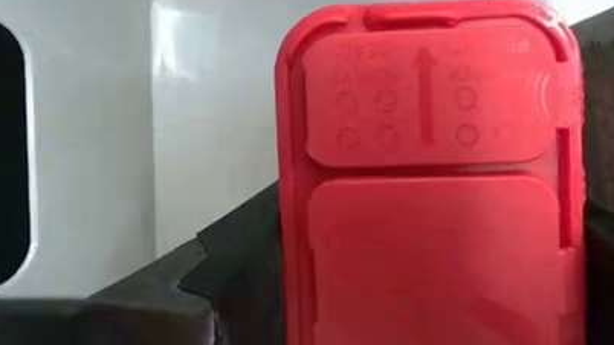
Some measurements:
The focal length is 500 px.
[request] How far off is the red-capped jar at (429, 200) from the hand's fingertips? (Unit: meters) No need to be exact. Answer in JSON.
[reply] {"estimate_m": 0.04}
